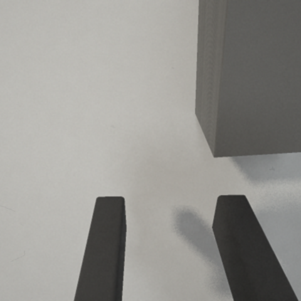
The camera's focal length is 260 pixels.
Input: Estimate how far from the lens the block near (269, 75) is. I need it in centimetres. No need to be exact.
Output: 8 centimetres
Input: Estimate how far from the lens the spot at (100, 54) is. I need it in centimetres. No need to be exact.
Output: 11 centimetres
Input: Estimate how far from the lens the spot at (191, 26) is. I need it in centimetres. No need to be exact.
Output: 10 centimetres
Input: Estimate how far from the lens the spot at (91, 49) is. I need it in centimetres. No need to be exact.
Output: 11 centimetres
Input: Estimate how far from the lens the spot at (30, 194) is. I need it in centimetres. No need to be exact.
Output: 15 centimetres
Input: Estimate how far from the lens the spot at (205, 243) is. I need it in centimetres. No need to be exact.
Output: 18 centimetres
